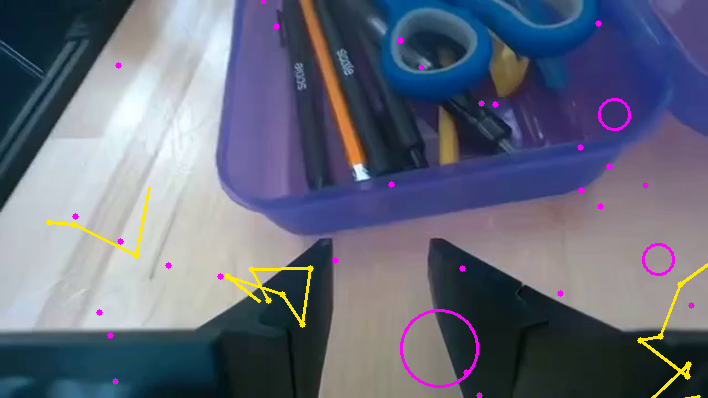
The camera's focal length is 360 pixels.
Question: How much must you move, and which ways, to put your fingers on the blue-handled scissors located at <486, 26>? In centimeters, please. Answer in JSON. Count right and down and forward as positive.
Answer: {"right_cm": 3.7, "down_cm": -6.8, "forward_cm": 4.5}

